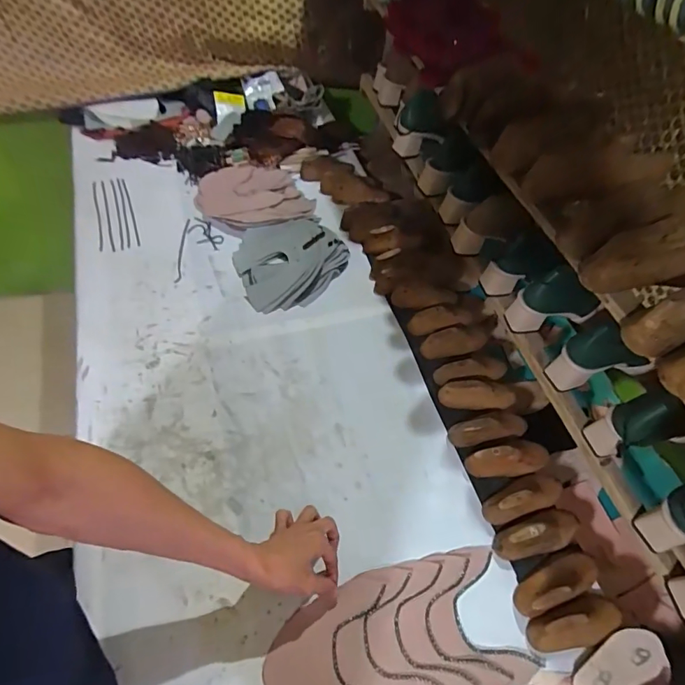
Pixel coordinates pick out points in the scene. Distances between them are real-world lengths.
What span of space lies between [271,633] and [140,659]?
0.519ft

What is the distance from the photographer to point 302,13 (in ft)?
4.137

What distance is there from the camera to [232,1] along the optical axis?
1.213 metres

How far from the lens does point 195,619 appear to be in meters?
0.574

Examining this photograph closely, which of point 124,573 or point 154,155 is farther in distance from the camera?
point 154,155

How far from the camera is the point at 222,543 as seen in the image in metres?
0.459

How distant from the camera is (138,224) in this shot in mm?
1014

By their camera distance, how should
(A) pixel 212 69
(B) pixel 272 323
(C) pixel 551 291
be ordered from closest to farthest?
(C) pixel 551 291 < (B) pixel 272 323 < (A) pixel 212 69

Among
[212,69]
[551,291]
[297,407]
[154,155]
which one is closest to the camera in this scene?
[551,291]

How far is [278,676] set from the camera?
54.4 centimetres

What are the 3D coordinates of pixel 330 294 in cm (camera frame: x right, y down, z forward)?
(-2.3, -9.7, 90.8)

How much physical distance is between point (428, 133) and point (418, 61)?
0.141m

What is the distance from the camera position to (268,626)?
1.887 feet

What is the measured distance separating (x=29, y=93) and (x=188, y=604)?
1.333 m

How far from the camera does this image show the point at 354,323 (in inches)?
34.59

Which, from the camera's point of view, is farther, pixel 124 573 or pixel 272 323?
pixel 272 323

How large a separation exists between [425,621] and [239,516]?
11.45 inches

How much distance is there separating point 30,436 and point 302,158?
39.56 inches

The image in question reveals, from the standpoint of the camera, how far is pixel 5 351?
189.0 centimetres

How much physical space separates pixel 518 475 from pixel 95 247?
3.077 ft

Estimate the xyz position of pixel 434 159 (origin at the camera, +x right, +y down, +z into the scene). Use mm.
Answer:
(190, -378, 924)

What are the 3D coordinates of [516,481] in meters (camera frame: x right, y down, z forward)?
(0.278, 0.221, 0.714)

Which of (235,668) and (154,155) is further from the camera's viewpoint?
(154,155)
